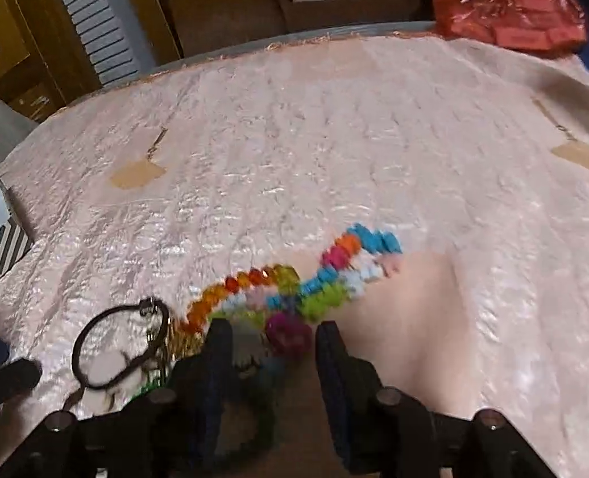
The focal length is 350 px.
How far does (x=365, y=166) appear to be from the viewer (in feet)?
0.751

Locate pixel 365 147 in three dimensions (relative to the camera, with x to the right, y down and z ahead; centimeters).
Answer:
(5.3, -6.6, 24.5)

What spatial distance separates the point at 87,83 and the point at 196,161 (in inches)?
46.00

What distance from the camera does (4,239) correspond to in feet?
0.743

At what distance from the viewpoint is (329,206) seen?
0.208 meters

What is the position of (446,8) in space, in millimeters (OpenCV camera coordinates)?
(219, -319, 374)

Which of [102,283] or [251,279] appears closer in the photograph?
[251,279]

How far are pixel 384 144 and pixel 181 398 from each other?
22.2 cm

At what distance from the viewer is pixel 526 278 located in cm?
14.3

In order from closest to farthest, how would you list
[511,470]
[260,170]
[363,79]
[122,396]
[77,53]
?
[511,470] → [122,396] → [260,170] → [363,79] → [77,53]

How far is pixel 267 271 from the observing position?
178 mm

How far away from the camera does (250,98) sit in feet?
1.171

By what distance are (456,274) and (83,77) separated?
138.8 centimetres

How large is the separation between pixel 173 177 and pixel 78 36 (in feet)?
3.867

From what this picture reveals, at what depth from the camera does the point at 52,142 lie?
46.7 cm

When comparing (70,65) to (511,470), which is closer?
(511,470)

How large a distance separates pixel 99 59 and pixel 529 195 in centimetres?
136.3

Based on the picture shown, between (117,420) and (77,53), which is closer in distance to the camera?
(117,420)

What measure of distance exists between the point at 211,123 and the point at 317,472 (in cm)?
31.8

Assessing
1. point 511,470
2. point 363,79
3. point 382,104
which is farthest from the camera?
point 363,79

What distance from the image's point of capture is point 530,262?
148 mm

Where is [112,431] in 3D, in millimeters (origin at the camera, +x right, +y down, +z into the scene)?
(-37, 40, 57)

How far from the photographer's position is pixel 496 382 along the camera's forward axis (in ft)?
0.378
